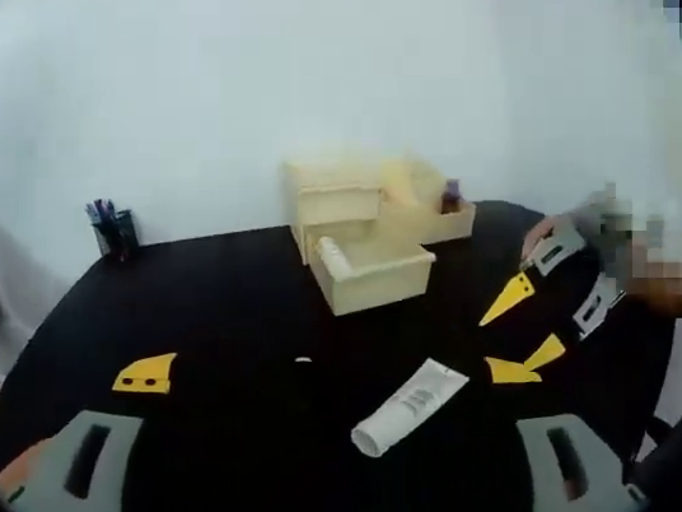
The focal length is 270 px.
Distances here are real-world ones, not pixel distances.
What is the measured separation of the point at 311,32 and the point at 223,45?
188mm

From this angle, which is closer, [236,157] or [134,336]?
[134,336]

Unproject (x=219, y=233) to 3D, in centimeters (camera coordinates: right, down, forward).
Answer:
(-26.9, -4.7, 55.4)

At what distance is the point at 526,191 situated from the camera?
701 millimetres

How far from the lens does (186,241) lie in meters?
0.519

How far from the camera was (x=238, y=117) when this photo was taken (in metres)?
0.464

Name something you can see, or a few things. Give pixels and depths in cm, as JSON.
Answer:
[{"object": "white cosmetic tube", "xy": [411, 405], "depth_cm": 16.7}, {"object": "white bottle", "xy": [334, 260], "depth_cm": 31.2}, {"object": "pale wooden drawer box", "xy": [351, 208], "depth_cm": 40.8}, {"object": "black pen cup", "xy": [113, 229], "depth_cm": 38.5}, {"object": "black table", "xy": [232, 316], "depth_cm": 29.5}, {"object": "small dark bottle", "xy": [449, 196], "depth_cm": 49.3}]

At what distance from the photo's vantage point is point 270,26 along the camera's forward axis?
392mm

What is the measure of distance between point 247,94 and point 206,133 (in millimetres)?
114

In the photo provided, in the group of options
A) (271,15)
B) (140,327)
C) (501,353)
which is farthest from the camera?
(271,15)

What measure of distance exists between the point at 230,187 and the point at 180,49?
1.109 ft

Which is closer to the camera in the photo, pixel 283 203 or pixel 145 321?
pixel 145 321

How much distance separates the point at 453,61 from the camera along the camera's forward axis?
54.6 cm

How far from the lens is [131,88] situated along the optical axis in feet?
1.137

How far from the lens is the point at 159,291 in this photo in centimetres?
33.4

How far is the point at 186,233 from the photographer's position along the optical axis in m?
0.526

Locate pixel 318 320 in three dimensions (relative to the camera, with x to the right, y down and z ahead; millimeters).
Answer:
(-24, 72, 294)

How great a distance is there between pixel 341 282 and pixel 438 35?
69.7 cm
